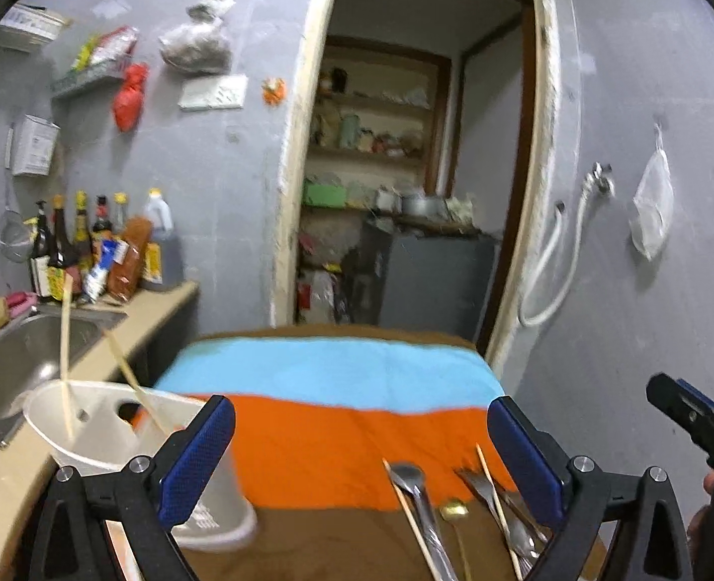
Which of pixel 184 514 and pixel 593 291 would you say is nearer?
pixel 184 514

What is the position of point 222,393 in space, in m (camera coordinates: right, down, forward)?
(-0.169, 0.127, 0.348)

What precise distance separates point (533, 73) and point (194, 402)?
1.180 m

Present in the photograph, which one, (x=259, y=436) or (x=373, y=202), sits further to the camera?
(x=373, y=202)

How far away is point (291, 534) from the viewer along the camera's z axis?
0.659ft

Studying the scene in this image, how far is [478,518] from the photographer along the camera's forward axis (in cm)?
22.4

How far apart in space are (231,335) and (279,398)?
0.652 feet

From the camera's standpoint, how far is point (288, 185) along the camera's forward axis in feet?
2.370

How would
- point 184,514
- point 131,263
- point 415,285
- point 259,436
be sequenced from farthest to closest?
point 415,285, point 131,263, point 259,436, point 184,514

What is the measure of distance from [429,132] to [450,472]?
6.779 feet

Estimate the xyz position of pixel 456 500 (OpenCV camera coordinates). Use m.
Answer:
(0.098, 0.204, 0.241)

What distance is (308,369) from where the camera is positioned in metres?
0.427

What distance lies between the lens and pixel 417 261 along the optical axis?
1.190 metres

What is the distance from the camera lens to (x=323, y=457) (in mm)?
295

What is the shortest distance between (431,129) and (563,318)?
5.153 feet

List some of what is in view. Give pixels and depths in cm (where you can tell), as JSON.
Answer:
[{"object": "chopstick", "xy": [416, 533], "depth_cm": 21.0}, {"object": "steel sink", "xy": [20, 353]}, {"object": "steel spoon", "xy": [409, 478], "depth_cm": 27.6}, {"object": "white utensil holder", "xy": [115, 428], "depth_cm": 18.1}, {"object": "plastic bag", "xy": [650, 206]}, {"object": "cloth", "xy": [336, 438], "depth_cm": 32.3}]

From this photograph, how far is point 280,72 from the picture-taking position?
610 millimetres

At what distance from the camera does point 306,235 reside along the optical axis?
1867 mm
